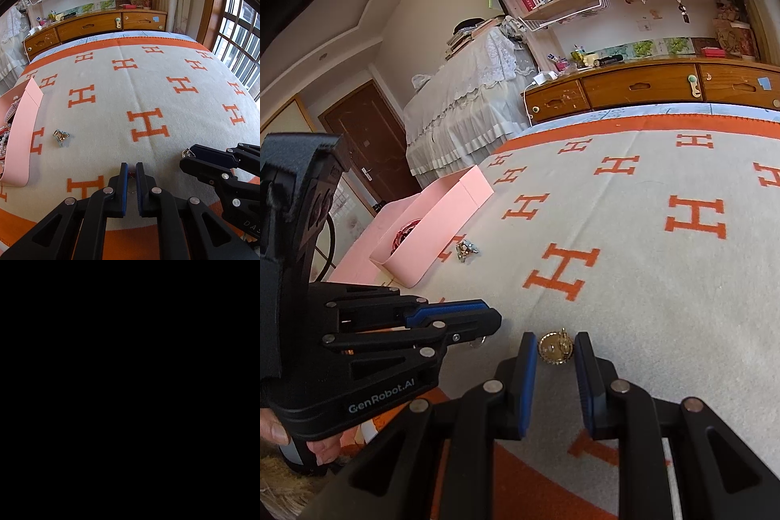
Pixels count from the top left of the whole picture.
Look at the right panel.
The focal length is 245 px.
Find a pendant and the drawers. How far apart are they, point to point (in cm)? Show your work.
Pendant: at (555, 348), depth ≈ 12.5 cm
Drawers: at (654, 90), depth ≈ 67.5 cm
Gap in the image plane ≈ 83.3 cm
Depth gap = 67.5 - 12.5 = 55.0 cm
Distance = √(gap in the image plane² + depth gap²) = √(83.3² + 55.0²) = 99.8 cm
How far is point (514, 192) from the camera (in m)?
0.295
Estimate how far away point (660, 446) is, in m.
0.050
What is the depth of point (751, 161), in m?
0.165
